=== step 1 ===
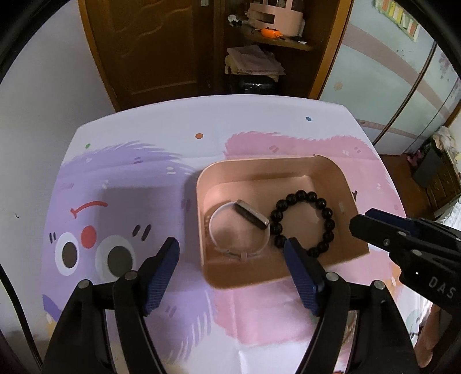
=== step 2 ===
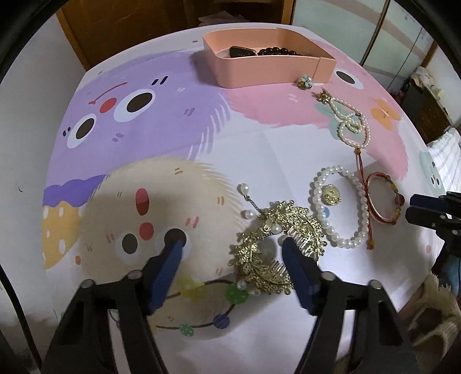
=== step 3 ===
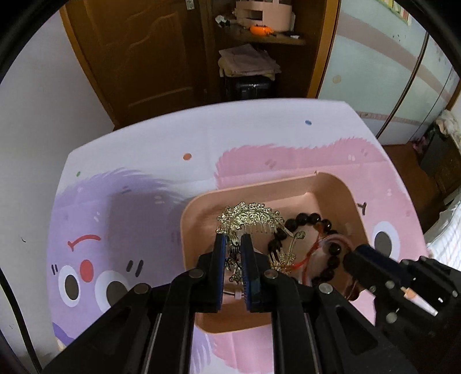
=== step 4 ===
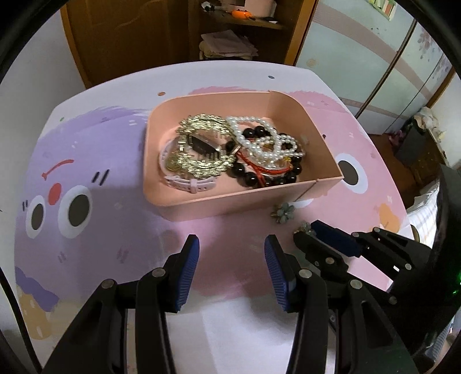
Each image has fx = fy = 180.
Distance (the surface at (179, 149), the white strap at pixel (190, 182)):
3.4 cm
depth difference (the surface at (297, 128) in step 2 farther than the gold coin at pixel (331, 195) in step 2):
2.9 cm
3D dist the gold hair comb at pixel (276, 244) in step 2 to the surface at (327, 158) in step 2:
10.4 cm
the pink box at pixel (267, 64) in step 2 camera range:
17.2 cm
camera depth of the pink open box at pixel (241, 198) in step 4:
14.1 cm
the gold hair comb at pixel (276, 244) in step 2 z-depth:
13.3 cm
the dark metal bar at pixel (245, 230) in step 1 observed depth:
20.2 cm
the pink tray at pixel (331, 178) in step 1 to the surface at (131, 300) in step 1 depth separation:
15.2 cm
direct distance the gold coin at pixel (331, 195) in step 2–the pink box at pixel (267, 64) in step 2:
17.0 cm
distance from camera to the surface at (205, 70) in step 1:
107.6 cm
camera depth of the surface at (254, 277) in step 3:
7.7 cm
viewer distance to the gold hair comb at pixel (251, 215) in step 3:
13.0 cm
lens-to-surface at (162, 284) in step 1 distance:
8.2 cm
